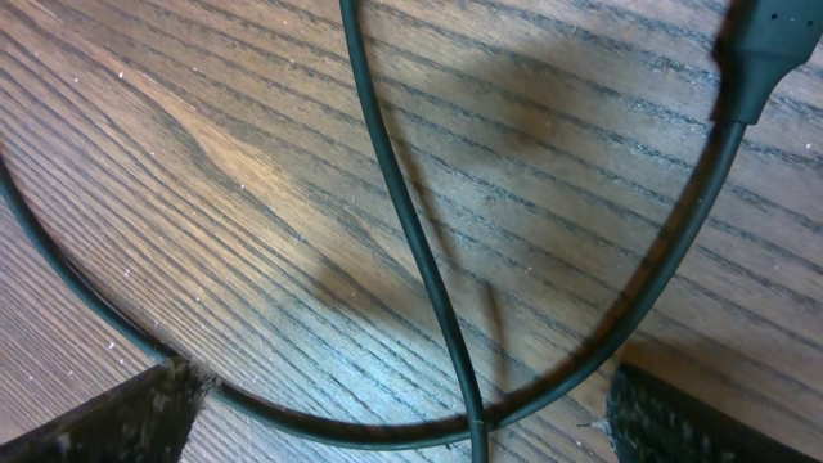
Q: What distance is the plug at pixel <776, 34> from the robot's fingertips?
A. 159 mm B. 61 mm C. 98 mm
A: C. 98 mm
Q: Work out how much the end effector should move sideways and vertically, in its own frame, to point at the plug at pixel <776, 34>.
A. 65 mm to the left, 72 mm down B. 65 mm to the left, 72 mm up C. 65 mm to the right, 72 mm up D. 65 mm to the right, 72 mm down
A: C. 65 mm to the right, 72 mm up
